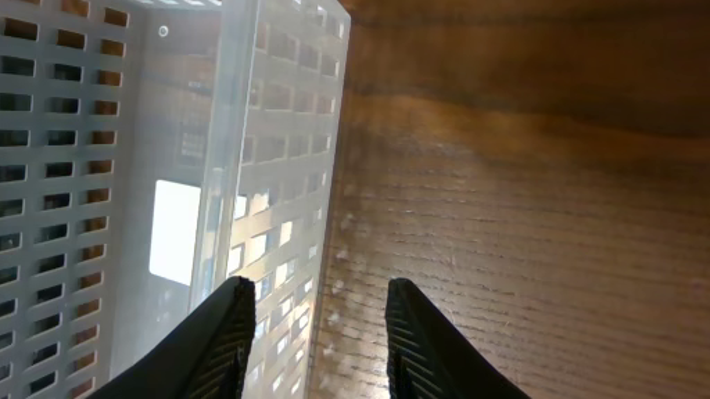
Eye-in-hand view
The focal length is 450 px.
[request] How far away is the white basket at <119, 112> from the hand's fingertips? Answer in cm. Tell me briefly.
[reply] The distance separating the white basket at <119, 112> from the fingertips is 16.2 centimeters.
